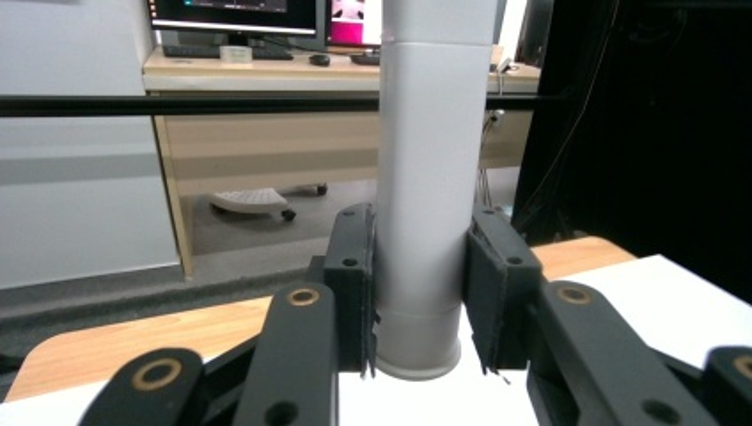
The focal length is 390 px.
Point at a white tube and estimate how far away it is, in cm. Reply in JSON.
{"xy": [437, 38], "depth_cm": 7.7}
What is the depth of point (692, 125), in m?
1.181
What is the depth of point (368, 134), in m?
1.452
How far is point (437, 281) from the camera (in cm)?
9.1
